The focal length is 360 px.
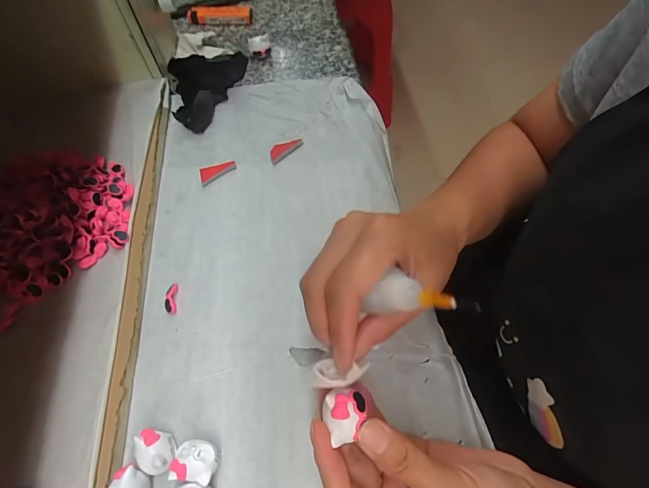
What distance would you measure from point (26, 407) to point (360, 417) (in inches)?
8.59

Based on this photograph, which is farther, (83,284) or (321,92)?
(321,92)

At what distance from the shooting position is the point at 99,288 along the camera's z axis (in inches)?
10.41

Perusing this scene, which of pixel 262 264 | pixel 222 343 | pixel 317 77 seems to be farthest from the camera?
pixel 317 77

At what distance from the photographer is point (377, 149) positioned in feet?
1.165

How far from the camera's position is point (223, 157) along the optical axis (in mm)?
344

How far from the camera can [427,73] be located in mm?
1569

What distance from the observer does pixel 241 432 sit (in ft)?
0.756

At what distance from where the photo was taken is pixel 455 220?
9.23 inches

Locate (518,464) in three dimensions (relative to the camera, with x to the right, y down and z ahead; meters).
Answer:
(0.106, 0.120, 0.197)

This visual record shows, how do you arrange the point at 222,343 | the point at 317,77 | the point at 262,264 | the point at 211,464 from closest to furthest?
the point at 211,464 → the point at 222,343 → the point at 262,264 → the point at 317,77

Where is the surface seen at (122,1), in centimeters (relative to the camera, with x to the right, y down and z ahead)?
(-17.4, -20.9, 31.2)

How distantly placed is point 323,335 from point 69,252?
0.211 meters

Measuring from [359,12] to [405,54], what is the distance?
42.7 centimetres

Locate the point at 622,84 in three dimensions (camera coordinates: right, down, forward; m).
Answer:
(0.168, -0.090, 0.204)

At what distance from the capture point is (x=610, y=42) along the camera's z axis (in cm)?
23.4

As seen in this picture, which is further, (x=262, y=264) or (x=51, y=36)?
(x=51, y=36)

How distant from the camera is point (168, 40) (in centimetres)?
40.3

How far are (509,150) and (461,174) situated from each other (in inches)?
1.73

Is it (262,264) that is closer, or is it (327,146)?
(262,264)

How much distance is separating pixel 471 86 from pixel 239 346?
1.916 metres

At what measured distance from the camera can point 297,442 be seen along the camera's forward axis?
0.227m

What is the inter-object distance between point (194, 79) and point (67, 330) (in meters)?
0.256
